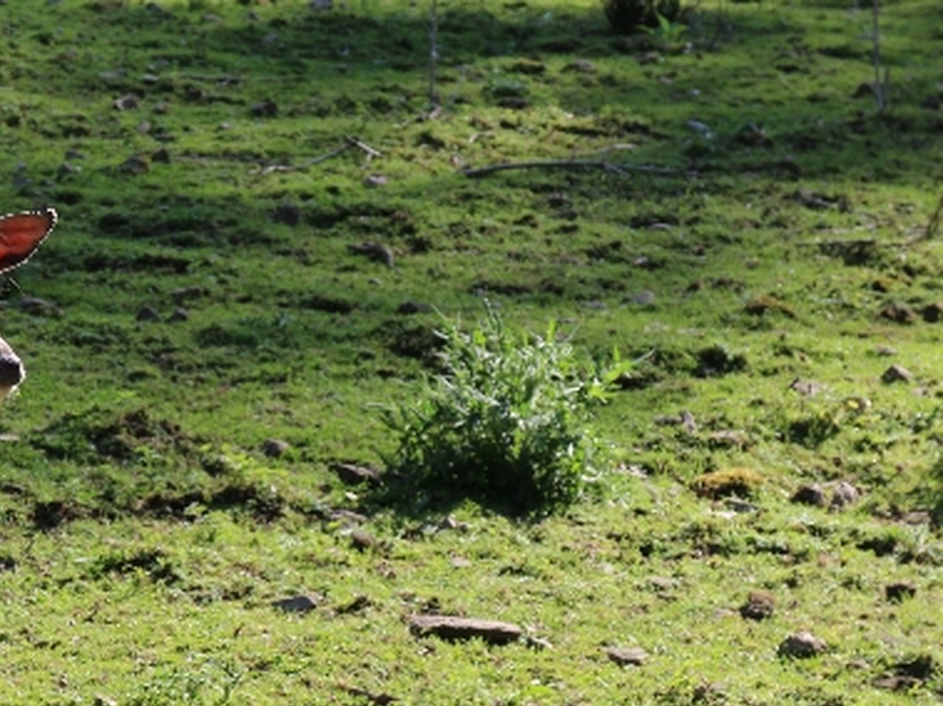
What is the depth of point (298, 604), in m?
16.187
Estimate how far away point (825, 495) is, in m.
18.656
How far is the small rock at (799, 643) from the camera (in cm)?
1539.1
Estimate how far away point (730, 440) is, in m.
19.719
